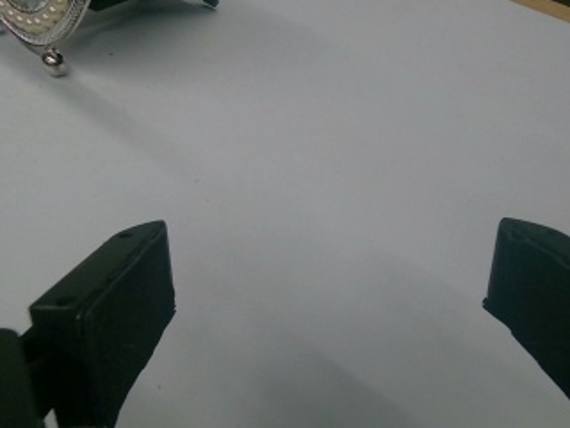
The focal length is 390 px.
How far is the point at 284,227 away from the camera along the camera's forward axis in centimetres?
16.6

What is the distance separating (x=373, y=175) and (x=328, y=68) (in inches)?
3.51

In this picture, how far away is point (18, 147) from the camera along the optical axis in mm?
176

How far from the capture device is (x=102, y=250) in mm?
80

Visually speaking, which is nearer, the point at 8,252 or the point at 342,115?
the point at 8,252

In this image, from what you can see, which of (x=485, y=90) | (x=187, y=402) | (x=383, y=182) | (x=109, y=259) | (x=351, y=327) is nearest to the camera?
(x=109, y=259)

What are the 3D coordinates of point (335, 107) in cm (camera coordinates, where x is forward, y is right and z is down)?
(21.9, 2.9, -6.0)

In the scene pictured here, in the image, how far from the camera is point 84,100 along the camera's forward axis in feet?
0.652

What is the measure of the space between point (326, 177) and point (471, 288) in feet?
0.263

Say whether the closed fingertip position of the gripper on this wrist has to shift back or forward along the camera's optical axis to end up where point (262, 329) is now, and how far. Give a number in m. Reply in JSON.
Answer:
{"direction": "forward", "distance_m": 0.027}

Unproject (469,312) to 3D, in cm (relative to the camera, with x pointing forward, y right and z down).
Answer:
(15.2, 7.4, 4.0)

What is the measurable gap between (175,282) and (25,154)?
0.312 ft

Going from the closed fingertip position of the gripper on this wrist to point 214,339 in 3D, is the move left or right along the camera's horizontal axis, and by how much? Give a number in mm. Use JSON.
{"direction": "left", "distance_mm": 37}

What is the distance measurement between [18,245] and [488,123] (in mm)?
246

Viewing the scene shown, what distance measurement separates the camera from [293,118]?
209 mm

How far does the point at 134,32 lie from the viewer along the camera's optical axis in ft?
0.788

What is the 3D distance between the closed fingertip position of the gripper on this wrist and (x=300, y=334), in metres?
0.046

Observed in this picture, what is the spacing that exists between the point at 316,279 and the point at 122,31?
0.198m

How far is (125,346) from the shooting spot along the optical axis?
73 millimetres

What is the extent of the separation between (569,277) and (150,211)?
0.472 ft

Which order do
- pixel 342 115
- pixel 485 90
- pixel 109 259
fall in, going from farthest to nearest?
1. pixel 485 90
2. pixel 342 115
3. pixel 109 259

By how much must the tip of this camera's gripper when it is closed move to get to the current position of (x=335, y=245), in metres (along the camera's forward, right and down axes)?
(0.052, 0.009, 0.007)

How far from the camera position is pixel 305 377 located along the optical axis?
13.1 centimetres

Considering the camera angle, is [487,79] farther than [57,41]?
Yes

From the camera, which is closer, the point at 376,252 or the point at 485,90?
the point at 376,252

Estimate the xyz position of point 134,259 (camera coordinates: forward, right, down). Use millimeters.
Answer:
(77, -30, 9)

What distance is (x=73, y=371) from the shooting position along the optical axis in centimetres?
6.3
